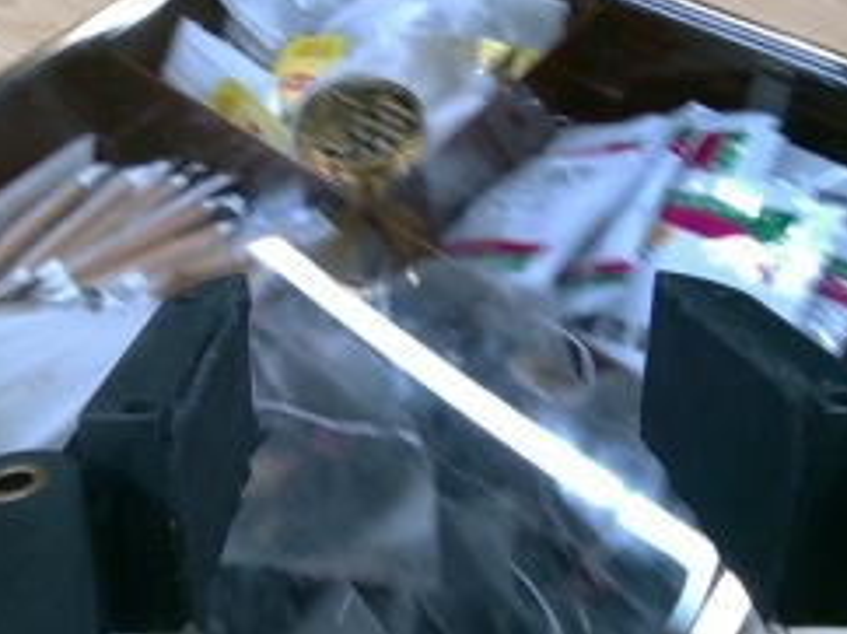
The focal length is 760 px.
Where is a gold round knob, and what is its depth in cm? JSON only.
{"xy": [358, 120], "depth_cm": 18.8}
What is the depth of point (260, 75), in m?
0.260
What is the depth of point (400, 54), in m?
0.251
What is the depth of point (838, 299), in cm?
19.0
